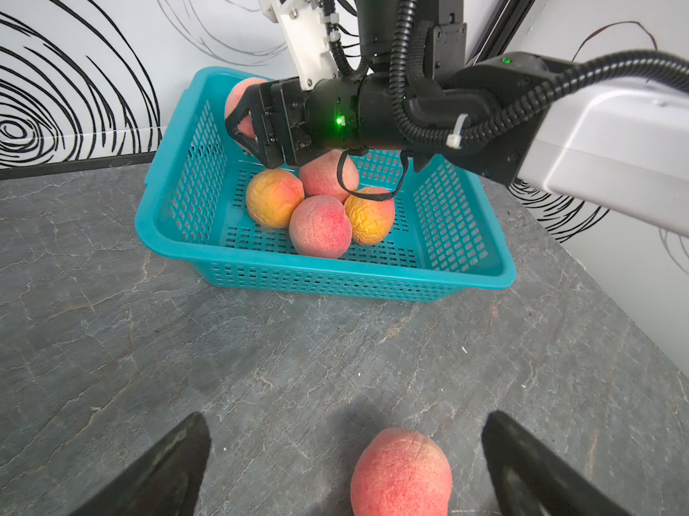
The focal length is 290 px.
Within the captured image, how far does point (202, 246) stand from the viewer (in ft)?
0.71

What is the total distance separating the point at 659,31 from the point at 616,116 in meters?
0.51

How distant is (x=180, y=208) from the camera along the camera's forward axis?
0.27 m

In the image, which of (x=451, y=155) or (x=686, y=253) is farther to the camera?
(x=686, y=253)

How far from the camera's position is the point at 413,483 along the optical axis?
0.664 ft

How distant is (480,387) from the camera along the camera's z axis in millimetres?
339

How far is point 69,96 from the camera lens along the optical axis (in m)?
0.34

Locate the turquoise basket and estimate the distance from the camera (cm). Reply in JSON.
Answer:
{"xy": [328, 264], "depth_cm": 24.2}

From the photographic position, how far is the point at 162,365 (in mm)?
263

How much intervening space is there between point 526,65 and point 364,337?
26.5cm

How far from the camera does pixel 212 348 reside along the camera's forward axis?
0.28m

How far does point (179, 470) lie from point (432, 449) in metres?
0.21

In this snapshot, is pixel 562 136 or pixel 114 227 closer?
pixel 562 136

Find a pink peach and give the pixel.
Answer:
(238, 95)

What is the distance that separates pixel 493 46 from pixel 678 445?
2.215ft

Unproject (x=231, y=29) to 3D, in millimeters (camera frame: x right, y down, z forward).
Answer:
(-148, -281, 383)

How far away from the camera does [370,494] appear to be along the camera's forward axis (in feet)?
0.68

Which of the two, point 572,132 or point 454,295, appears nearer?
point 572,132

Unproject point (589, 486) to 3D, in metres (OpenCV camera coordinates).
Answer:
(0.054, 0.047, 0.063)
